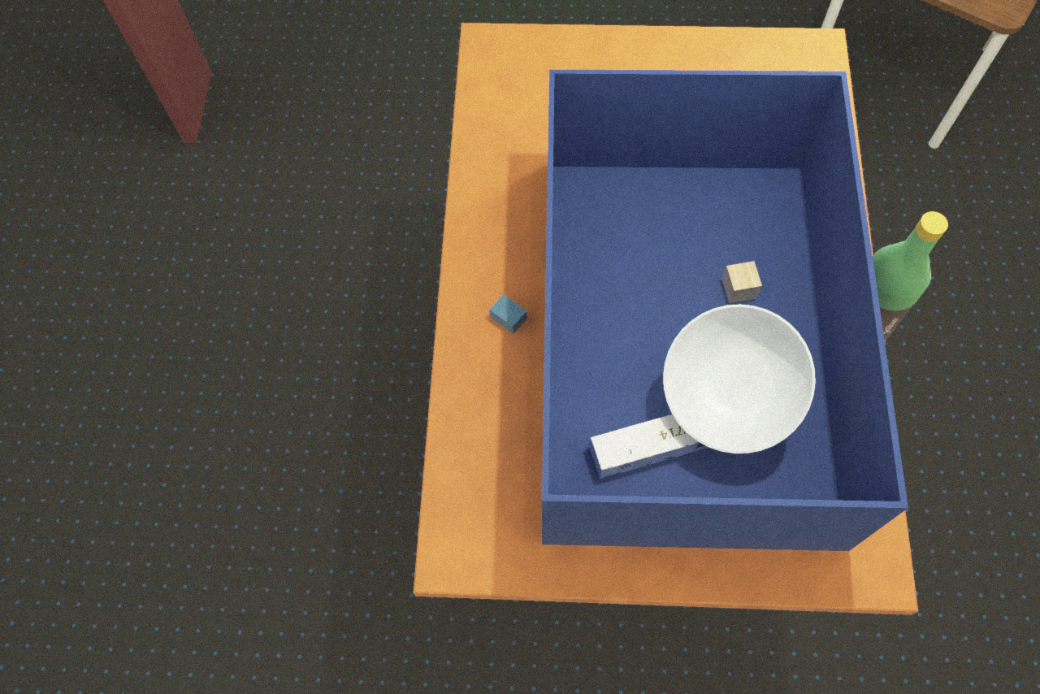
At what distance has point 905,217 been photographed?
2.485 m

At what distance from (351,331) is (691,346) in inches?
50.83

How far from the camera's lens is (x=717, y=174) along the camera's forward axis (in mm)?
1482

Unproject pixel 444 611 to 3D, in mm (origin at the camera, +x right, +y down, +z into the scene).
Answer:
(-167, 582, 2102)

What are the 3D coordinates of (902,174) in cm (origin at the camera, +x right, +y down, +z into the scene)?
(101.6, -45.9, 253.9)

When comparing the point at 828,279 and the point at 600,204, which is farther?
the point at 600,204

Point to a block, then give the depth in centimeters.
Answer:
(508, 314), 136.6 centimeters

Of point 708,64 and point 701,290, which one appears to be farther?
point 708,64

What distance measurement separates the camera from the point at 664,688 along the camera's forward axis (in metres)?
2.026

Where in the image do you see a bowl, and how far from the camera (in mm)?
(738, 379), 1274 mm

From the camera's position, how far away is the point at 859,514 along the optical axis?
42.29 inches

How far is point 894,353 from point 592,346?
1.257 m

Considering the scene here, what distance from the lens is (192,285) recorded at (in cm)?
244.9

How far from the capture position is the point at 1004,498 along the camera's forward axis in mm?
2177

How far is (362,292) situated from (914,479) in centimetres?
140.0

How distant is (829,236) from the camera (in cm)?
132.6

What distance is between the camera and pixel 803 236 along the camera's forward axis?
1.434 metres

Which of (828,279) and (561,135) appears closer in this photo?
(828,279)

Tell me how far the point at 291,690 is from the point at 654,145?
138.5 centimetres
